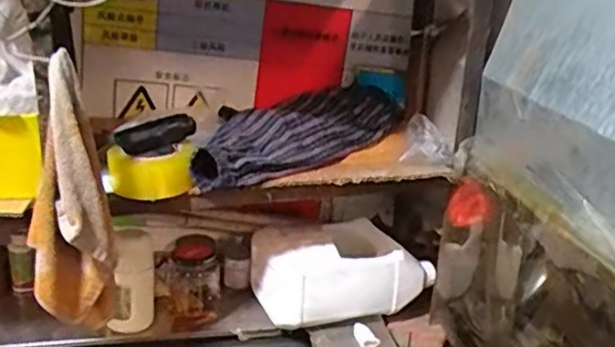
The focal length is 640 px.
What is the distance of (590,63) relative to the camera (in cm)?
73.5

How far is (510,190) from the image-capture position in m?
0.865

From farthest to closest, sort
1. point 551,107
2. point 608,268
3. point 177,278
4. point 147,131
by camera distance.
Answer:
point 177,278 → point 147,131 → point 551,107 → point 608,268

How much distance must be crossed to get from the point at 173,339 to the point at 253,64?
0.494 metres

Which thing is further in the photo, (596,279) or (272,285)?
(272,285)

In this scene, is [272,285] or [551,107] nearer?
[551,107]

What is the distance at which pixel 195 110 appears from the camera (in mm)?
1123

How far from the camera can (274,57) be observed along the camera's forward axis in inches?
45.21

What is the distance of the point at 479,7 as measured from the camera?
890mm

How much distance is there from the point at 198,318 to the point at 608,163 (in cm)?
66.9

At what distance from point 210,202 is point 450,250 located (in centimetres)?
40.2

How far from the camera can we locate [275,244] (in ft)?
3.576

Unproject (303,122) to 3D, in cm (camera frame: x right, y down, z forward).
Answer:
(-0.7, -8.2, 103.1)

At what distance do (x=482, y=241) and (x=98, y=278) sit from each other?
57.7 centimetres

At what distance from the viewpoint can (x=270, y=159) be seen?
36.88 inches

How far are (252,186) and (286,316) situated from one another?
0.249 meters

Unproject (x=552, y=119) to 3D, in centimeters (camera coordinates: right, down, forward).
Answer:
(29.3, -6.5, 76.5)

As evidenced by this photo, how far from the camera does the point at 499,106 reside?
35.04 inches

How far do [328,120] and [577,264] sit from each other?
0.455 metres

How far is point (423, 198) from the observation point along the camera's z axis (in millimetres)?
1241

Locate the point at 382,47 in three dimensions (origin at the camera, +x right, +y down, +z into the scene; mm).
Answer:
(136, -227, 1155)

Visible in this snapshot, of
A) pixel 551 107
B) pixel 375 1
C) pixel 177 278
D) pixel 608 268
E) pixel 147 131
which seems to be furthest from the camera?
pixel 375 1

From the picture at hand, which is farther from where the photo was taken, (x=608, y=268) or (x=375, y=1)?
(x=375, y=1)
